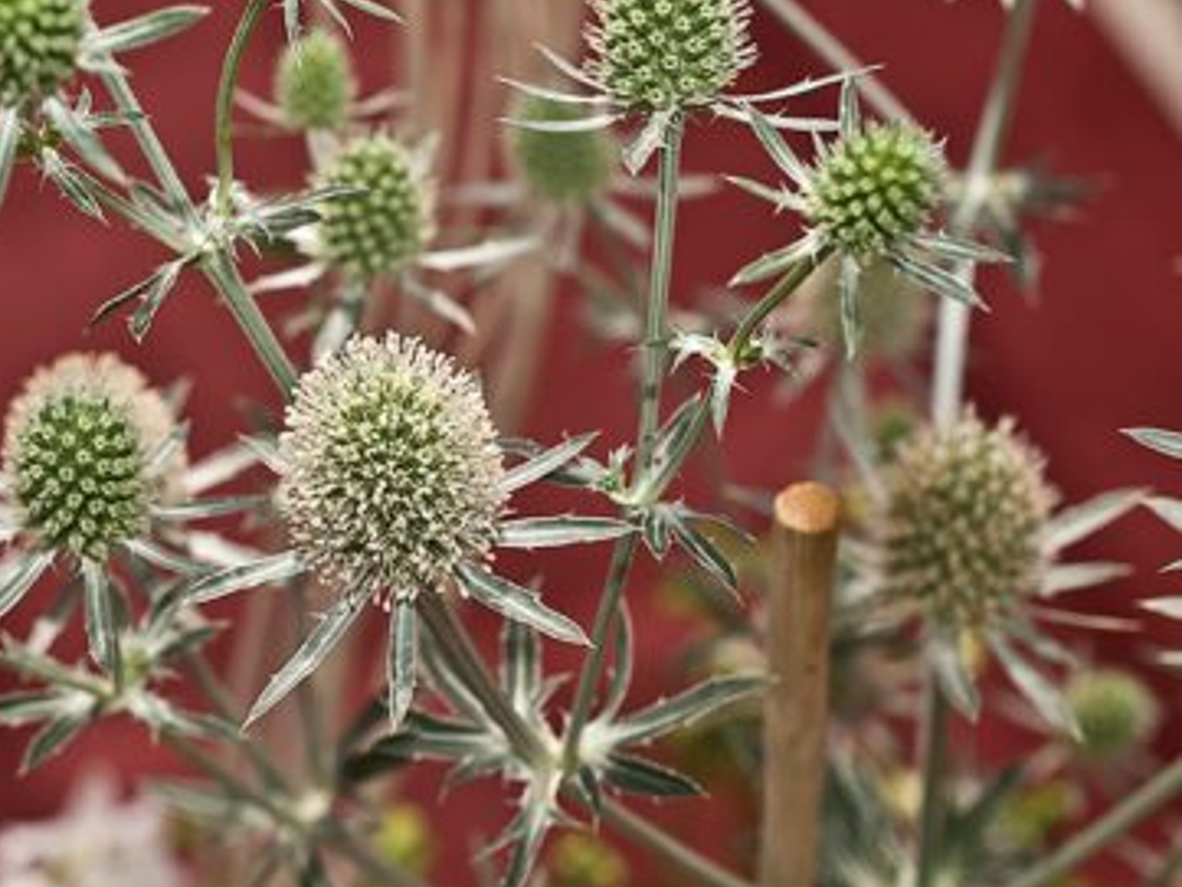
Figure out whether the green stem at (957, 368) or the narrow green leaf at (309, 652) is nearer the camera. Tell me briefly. The narrow green leaf.
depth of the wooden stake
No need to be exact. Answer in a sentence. It's roughly 456 mm from the lens.
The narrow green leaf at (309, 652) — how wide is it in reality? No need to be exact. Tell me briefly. Just about 3 mm.
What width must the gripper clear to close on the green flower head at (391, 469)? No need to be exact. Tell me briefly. 26 mm or so.
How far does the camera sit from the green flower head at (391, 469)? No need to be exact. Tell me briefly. 417 mm.
